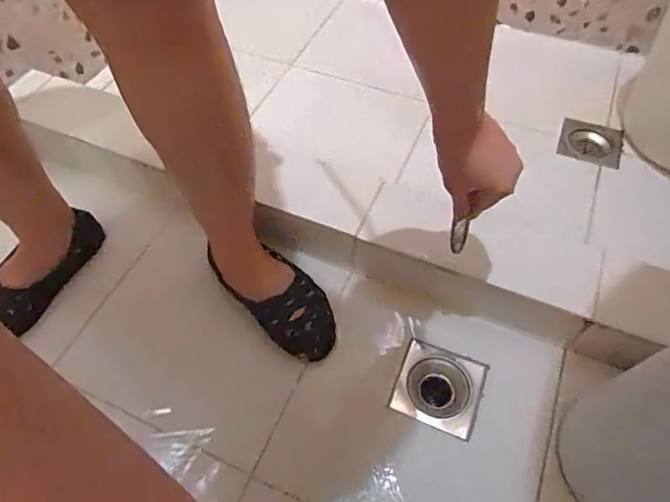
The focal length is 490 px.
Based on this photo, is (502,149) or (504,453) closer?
(502,149)

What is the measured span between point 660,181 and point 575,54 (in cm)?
31.5

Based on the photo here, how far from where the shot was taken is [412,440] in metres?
0.582

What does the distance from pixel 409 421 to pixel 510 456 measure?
0.397 ft

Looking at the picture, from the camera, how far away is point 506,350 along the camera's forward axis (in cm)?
64.7

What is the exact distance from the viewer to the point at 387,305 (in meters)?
0.673

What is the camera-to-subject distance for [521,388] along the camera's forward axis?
2.033 feet

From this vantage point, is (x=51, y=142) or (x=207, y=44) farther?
(x=51, y=142)

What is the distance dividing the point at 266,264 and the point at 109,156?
327 millimetres

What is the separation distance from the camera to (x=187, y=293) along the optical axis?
2.451 feet

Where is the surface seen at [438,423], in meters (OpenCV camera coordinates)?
(0.124, 0.207, 0.595)

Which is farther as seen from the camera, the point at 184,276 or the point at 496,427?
the point at 184,276

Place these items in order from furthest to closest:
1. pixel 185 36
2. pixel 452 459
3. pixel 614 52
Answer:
pixel 614 52, pixel 452 459, pixel 185 36

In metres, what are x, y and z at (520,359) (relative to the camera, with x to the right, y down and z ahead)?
(0.239, 0.141, 0.641)

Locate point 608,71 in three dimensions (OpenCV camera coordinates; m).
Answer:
(0.511, -0.335, 0.929)

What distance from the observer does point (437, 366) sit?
2.098 feet

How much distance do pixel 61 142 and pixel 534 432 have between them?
30.00 inches

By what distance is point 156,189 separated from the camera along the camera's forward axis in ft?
2.543

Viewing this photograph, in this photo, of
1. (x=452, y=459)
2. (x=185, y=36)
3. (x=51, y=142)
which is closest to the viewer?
(x=185, y=36)

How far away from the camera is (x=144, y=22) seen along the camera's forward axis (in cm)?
42.3

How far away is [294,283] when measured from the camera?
0.650 m

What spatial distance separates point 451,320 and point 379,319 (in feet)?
0.314

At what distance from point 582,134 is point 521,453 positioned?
566 mm
